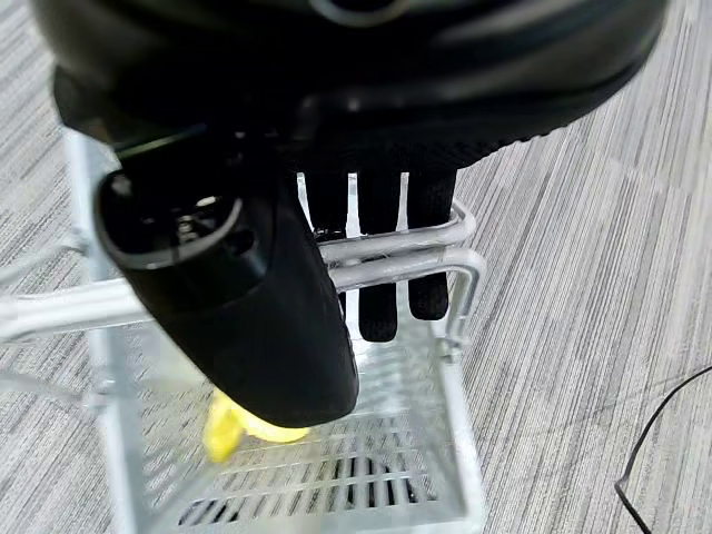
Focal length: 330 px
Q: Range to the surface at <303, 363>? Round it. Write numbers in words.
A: Three inches
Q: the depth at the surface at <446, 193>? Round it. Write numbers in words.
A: Four inches
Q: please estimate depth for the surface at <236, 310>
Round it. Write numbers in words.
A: Two inches
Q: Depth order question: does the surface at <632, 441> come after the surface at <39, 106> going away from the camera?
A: No
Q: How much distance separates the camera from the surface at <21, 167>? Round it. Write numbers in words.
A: Twenty-eight inches
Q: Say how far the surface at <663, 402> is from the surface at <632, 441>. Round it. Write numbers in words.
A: Four inches
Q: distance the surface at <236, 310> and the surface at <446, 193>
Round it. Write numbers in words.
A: Three inches
